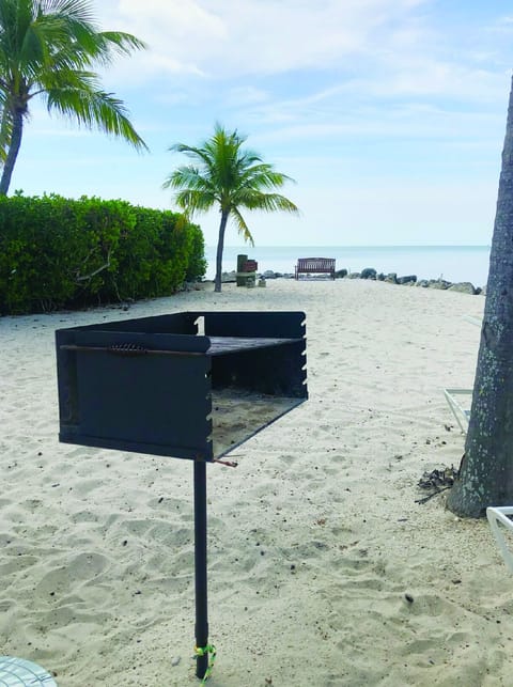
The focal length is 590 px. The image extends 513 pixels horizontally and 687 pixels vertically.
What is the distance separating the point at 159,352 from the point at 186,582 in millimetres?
1419

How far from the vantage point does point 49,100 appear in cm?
1446

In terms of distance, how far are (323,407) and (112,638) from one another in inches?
122

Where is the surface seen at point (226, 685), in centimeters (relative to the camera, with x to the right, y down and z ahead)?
(-10, 117, 202)

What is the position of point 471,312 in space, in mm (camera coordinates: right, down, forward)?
(4321, -622, 11820)

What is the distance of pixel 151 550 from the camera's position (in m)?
2.87

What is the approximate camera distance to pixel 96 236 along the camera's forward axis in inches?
439

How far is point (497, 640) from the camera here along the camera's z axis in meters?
2.22

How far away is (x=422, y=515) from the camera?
3158 mm

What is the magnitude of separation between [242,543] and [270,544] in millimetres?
144

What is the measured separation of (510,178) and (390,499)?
182 centimetres

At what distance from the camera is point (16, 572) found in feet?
8.80

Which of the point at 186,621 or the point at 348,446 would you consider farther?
the point at 348,446

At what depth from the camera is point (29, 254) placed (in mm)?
10312

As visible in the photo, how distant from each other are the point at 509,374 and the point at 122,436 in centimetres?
195

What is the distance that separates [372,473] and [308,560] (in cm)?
106

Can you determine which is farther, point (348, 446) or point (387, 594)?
point (348, 446)

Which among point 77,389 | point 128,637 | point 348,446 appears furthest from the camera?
point 348,446

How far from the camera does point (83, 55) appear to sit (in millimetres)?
14227

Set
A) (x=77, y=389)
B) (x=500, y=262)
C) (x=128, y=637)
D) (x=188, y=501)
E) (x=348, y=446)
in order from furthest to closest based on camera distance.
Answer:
(x=348, y=446)
(x=188, y=501)
(x=500, y=262)
(x=128, y=637)
(x=77, y=389)

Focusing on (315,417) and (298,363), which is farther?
(315,417)

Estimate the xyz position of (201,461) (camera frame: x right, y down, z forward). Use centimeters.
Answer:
(-16, 34, 170)

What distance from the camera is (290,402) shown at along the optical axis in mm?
2480
